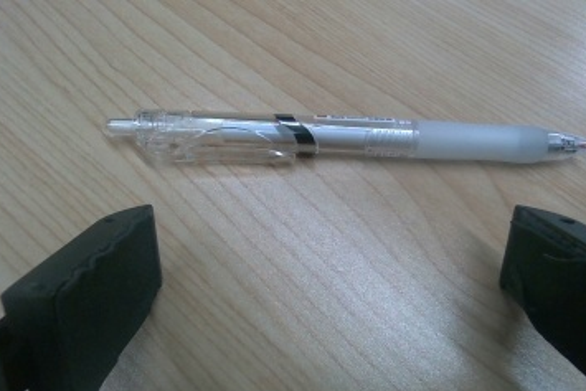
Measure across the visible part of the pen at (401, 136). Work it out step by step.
Actual size ≈ 14.8 cm
Endpoints: (109, 136), (576, 136)
Apparent size = 576 − 109 = 467 px
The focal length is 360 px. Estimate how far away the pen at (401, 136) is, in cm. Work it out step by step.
Depth = focal length × actual size ÷ apparent size = 360 × 14.8 ÷ 467 = 11.4 cm
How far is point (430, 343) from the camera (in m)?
0.090
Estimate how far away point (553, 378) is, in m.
0.086
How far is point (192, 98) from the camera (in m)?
0.127
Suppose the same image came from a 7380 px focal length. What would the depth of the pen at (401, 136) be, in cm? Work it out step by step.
Depth = focal length × actual size ÷ apparent size = 7380 × 14.8 ÷ 467 = 233.9 cm
